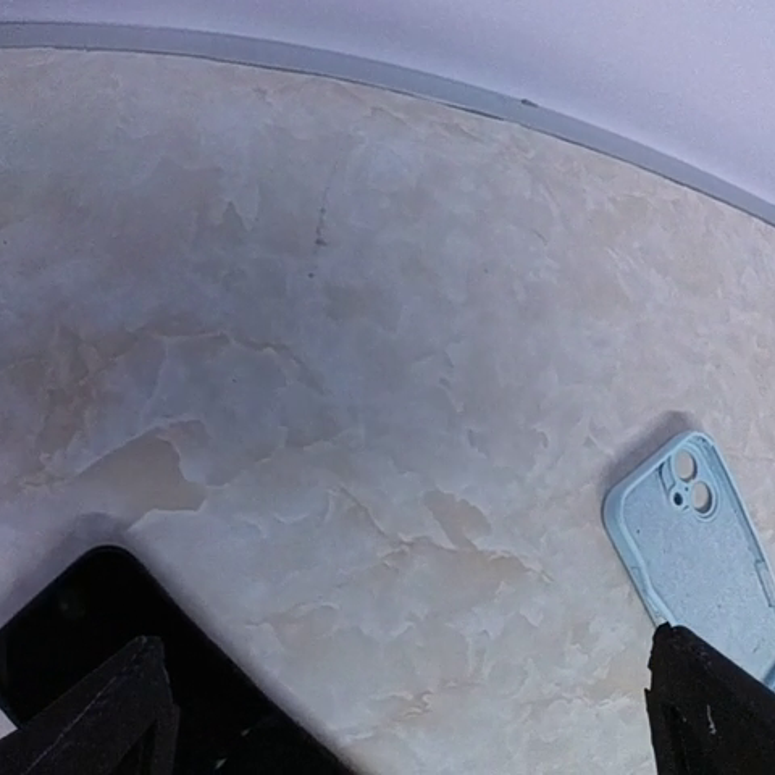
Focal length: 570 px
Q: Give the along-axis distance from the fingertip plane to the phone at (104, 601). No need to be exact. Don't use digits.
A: two inches
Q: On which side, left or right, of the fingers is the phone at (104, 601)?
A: left
